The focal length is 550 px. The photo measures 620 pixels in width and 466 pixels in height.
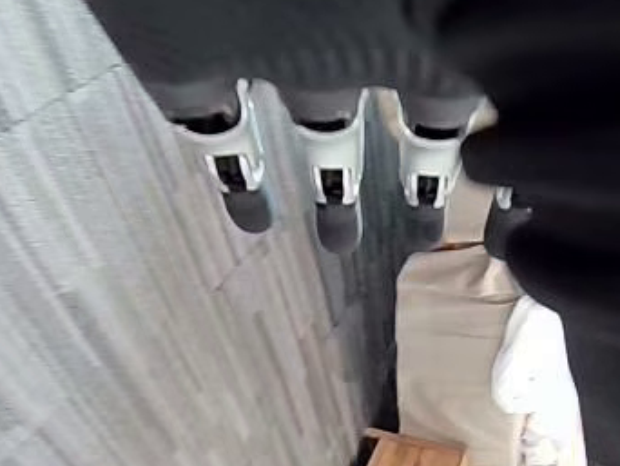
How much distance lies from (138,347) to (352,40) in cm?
97.9

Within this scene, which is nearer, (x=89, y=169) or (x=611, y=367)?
(x=611, y=367)

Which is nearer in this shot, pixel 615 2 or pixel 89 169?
pixel 615 2

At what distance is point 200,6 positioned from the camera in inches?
3.16

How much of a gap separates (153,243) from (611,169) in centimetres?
99.1

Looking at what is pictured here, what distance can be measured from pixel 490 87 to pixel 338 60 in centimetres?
3.0

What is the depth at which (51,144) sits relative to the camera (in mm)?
831

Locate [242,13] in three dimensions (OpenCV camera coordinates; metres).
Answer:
(-0.008, -0.028, 0.080)

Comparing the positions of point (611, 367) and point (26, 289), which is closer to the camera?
point (611, 367)

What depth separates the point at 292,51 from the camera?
8.5cm

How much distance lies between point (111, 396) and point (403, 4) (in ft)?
3.234

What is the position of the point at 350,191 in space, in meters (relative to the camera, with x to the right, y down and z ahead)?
(0.012, -0.012, 0.164)

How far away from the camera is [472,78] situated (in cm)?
6.2

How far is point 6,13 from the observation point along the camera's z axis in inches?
30.21

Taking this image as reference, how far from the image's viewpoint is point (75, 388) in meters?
0.886

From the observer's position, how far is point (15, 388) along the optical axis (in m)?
0.809

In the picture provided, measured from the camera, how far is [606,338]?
0.172 feet

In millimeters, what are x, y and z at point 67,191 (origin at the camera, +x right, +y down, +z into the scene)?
(-332, -50, 858)

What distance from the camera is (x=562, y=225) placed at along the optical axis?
0.057m

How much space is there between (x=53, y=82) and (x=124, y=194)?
7.10 inches

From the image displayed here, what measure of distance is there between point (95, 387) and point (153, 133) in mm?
420
